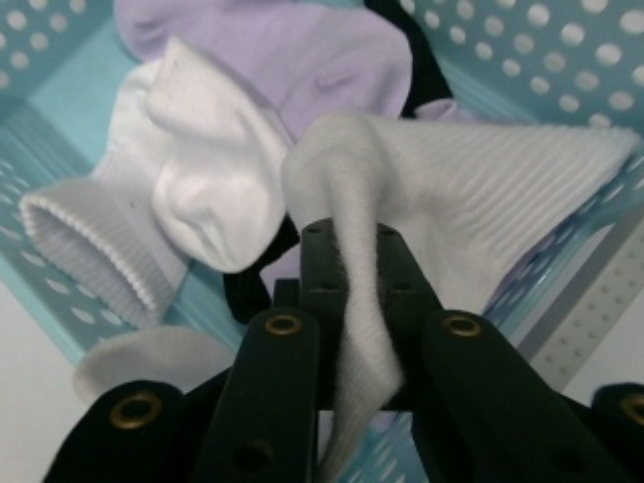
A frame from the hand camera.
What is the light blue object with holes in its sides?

A plastic basket

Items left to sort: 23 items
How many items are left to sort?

23 items

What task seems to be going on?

The gripper seems to be picking up or putting down a piece of laundry.

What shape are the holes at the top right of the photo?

Round

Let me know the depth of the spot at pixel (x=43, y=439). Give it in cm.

~20.8 centimetres

